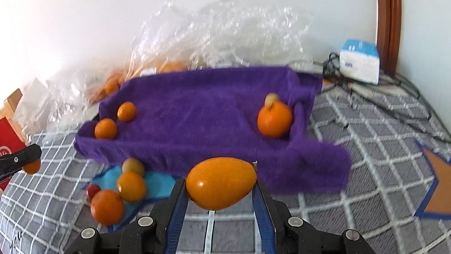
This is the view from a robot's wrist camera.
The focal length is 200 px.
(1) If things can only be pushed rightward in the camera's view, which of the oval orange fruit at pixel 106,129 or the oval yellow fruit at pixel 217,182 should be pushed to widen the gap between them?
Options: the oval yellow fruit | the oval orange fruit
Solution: the oval yellow fruit
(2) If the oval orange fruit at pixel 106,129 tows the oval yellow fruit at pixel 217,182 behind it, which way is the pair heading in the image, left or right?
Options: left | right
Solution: left
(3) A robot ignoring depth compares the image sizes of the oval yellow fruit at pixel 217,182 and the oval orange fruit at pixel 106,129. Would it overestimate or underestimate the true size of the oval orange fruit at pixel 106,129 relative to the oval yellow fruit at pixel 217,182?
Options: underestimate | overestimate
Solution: underestimate
